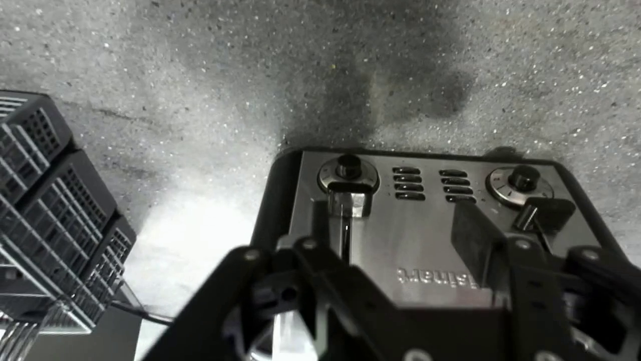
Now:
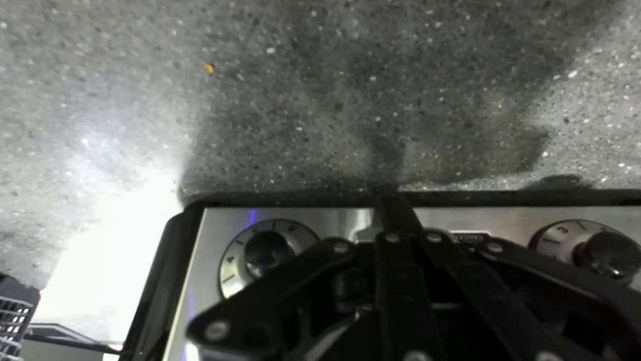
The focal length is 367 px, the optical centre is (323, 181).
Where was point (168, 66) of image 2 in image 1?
[313, 63]
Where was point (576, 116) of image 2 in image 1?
[508, 108]
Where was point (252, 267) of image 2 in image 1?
[341, 169]
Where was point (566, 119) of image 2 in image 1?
[503, 110]
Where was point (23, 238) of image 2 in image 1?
[160, 178]
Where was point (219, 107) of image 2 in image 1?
[330, 88]
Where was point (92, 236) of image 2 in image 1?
[209, 179]
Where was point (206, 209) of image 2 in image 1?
[303, 152]
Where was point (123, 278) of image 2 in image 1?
[208, 223]
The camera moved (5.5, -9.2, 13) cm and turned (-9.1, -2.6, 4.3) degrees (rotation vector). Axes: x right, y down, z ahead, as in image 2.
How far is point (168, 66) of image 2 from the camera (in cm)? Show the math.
Match in image 1: (313, 63)
Lens distortion: small
With the camera's turn undone = (313, 63) rotated by (9.1, 2.6, -4.3) degrees = (318, -5)
Disparity in x = 318 - 168 = 150 px
Pixels from centre = 318 - 323 = -5 px
Depth = (focal length * move right - pixels from centre * move ahead) / disparity = (367 * 5.5 - (-5) * 13) / 150 = (2018.5 - (-65)) / 150 = 2083.5 / 150 = 13.9 cm
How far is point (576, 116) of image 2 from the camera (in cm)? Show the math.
Match in image 1: (508, 108)
Lens distortion: small
With the camera's turn undone = (508, 108) rotated by (9.1, 2.6, -4.3) degrees = (531, 27)
Disparity in y = 27 - 116 = -89 px
Pixels from centre = 27 - 181 = -154 px
Depth = (focal length * move down - pixels from centre * move ahead) / disparity = (367 * (-9.2) - (-154) * 13) / (-89) = (-3376.4 - (-2002)) / (-89) = -1374.4 / (-89) = 15.4 cm
